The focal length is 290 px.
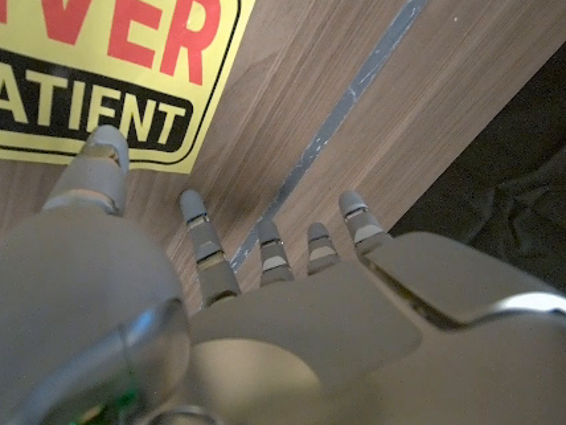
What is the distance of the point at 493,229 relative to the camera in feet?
1.29

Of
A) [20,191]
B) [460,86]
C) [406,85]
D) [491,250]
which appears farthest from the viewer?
[491,250]

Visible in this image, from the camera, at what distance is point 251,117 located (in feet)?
0.60

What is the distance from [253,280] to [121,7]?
25.8 centimetres

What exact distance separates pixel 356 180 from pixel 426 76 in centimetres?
9.7

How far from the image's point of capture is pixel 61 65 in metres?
0.11

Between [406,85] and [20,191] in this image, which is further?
[406,85]

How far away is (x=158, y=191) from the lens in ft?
0.57

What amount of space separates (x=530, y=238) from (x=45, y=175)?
1.485 feet

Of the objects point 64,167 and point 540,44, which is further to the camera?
point 540,44

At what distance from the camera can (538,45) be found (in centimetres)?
34.8

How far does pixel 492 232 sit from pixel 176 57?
397 millimetres

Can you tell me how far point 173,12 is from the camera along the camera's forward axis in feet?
0.40

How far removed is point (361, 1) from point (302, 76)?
0.05 metres

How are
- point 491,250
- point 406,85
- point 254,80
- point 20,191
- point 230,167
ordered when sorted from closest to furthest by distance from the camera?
1. point 20,191
2. point 254,80
3. point 230,167
4. point 406,85
5. point 491,250

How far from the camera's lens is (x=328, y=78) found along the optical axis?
203mm

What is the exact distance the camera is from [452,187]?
42.2cm

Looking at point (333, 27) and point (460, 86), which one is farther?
point (460, 86)

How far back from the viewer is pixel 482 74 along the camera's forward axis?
0.32 metres

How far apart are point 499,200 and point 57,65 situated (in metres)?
0.44

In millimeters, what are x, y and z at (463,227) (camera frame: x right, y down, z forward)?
(215, 16, 411)

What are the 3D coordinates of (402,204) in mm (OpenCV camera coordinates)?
(151, -10, 422)

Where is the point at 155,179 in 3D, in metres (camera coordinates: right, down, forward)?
(-0.078, -0.019, 0.167)
